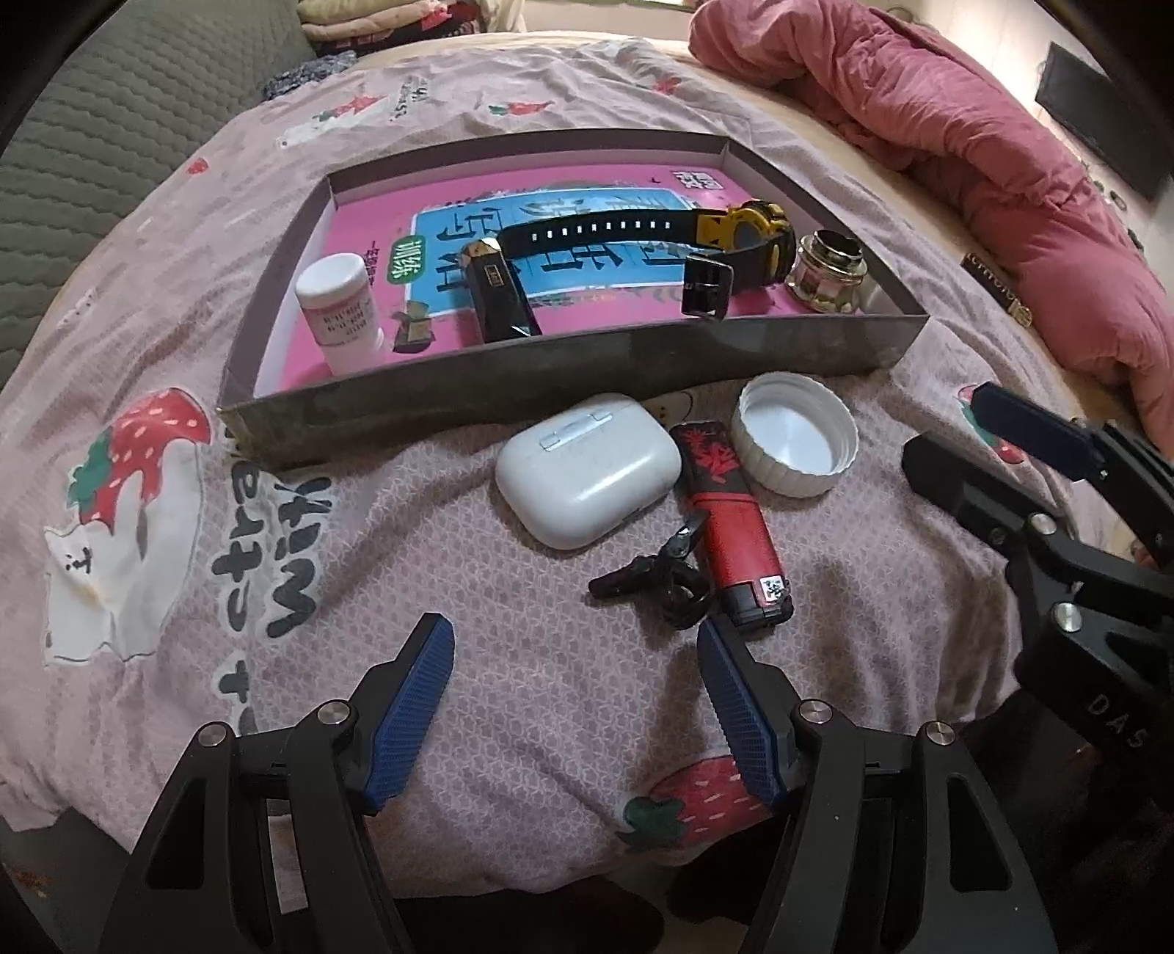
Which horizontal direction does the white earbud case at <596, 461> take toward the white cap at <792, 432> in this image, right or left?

right

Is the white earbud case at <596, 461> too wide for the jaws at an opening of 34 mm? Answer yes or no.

yes

